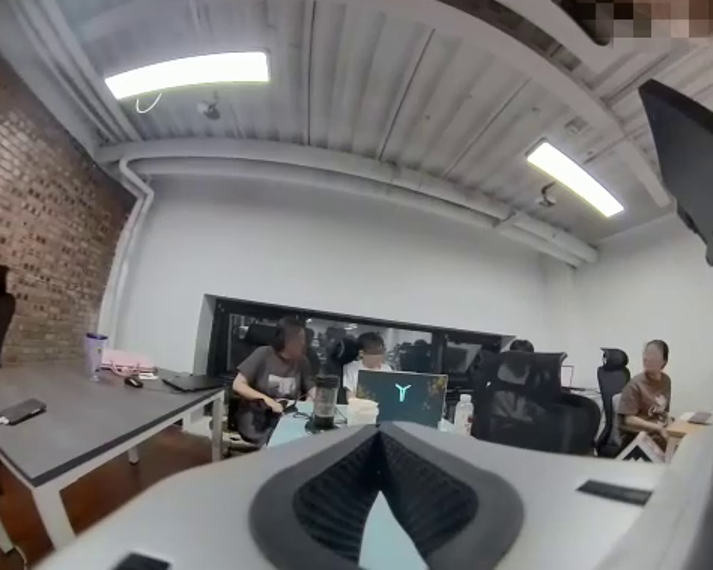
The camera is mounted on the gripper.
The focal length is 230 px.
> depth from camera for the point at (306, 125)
~182.3 centimetres
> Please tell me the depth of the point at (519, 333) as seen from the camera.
~238.1 centimetres
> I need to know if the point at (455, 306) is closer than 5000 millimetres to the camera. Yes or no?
yes
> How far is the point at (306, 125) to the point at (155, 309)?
~214.1 centimetres
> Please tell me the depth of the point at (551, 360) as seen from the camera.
~52.5 centimetres
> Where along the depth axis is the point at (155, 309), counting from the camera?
~172.0 centimetres
